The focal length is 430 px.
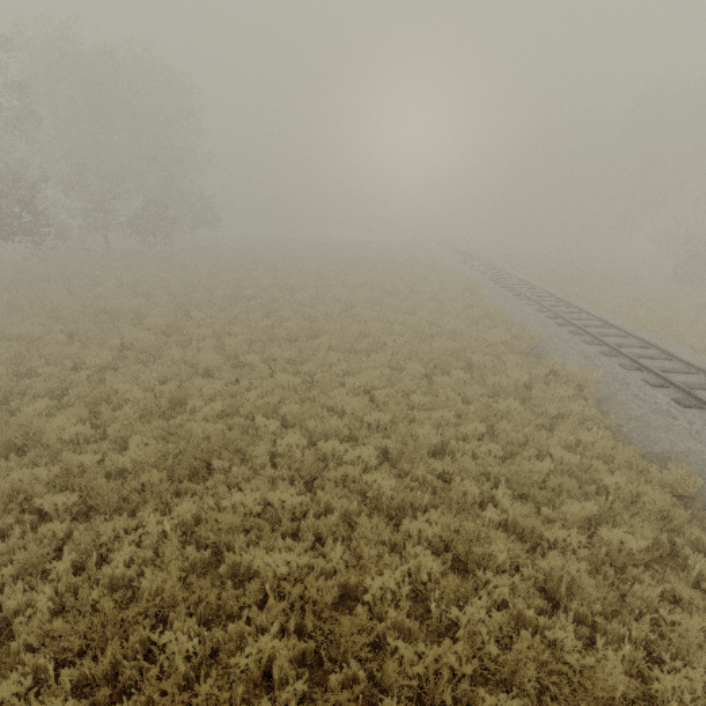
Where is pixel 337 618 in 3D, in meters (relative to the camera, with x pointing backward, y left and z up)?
(-5.28, 0.20, -3.16)

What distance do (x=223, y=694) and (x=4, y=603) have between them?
2881 millimetres

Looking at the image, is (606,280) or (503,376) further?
(606,280)

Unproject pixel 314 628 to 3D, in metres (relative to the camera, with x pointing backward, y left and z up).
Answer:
(-5.33, 0.48, -3.31)

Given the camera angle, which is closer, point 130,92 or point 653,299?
point 653,299

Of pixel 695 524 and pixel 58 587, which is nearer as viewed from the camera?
pixel 58 587

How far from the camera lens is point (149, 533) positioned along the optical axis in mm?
6367

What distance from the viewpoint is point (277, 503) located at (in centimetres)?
730

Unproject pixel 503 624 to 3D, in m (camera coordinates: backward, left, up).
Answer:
(-5.43, -1.79, -3.25)

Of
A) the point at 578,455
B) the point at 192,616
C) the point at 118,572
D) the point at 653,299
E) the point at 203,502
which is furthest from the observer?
the point at 653,299

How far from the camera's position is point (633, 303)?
79.7 ft

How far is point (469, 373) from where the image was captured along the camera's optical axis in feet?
45.5

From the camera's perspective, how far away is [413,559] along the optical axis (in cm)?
592

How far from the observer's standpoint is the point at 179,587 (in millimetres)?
5365

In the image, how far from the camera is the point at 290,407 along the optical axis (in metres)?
9.94

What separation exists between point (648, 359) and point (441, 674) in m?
13.0

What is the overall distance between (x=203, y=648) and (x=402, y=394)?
721 centimetres

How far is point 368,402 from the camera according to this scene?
35.4 feet

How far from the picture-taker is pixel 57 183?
27.9 meters

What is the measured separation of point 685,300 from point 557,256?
2392cm

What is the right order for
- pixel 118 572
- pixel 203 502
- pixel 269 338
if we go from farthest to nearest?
pixel 269 338, pixel 203 502, pixel 118 572
